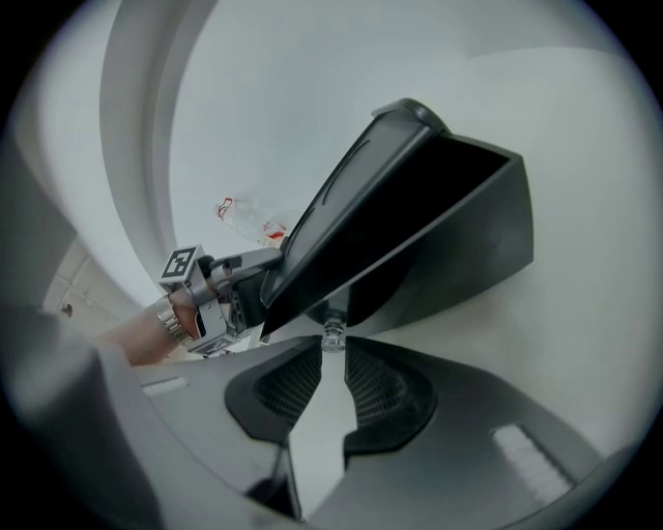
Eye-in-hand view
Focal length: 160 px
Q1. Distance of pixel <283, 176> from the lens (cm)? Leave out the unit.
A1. 38.1

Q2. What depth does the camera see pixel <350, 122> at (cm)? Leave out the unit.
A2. 27.6

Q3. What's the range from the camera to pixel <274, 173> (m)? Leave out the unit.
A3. 0.374

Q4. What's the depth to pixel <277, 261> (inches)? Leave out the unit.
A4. 8.7

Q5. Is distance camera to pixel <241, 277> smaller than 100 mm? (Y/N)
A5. N

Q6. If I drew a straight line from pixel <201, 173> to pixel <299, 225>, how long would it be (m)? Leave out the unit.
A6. 0.417

